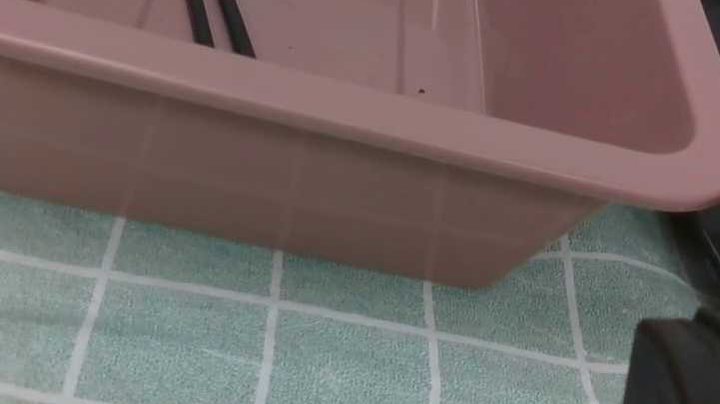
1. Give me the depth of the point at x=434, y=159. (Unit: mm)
200 mm
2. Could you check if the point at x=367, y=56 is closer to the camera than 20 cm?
no
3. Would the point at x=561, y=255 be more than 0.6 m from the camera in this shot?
no
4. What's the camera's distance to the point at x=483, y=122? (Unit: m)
0.20 m
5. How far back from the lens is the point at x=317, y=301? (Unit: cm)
27 cm
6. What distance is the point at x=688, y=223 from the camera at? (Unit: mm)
332 mm
